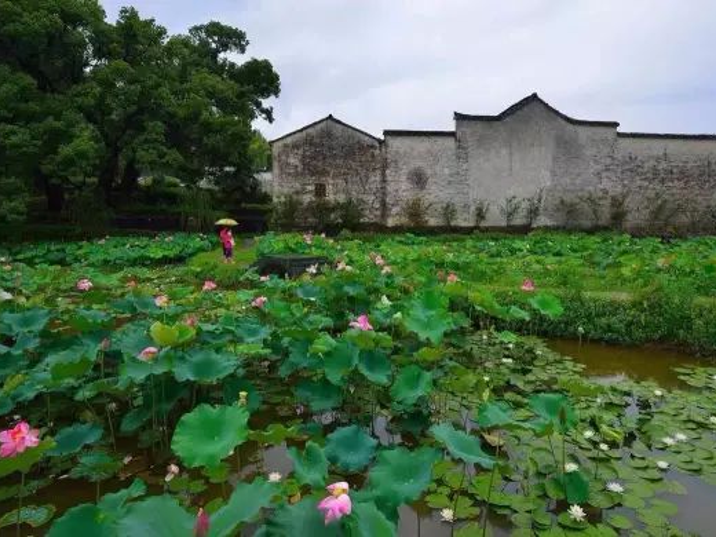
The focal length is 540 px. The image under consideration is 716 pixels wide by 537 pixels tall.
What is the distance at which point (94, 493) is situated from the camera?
255cm

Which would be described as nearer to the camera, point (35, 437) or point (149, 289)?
point (35, 437)

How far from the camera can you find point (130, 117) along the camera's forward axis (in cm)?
1584

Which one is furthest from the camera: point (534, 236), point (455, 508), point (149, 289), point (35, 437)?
point (534, 236)

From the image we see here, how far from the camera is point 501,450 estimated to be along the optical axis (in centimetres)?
295

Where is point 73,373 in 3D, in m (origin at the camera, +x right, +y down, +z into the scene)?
(-1.31, 0.49, 2.50)

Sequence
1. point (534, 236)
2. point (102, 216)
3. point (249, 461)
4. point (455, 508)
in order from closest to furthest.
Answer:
point (455, 508), point (249, 461), point (534, 236), point (102, 216)

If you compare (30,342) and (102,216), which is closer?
(30,342)

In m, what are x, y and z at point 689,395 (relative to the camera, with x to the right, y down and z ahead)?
(2.35, 0.90, 3.76)

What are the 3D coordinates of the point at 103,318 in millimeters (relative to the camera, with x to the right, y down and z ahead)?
(-1533, 303, 3279)

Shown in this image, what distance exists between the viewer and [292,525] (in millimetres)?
1343

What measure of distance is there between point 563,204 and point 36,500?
19120 millimetres

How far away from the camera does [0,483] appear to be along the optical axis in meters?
2.59

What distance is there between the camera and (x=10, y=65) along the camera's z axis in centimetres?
1456

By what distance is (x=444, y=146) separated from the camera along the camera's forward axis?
62.0 feet

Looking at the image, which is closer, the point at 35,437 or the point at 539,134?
the point at 35,437

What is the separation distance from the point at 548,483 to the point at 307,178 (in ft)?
56.0

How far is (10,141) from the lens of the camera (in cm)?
1296

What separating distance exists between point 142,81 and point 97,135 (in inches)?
90.8

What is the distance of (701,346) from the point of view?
4.91 metres

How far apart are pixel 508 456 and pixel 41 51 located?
54.4 feet

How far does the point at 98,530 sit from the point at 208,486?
1192 millimetres

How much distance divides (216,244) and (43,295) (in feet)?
27.3
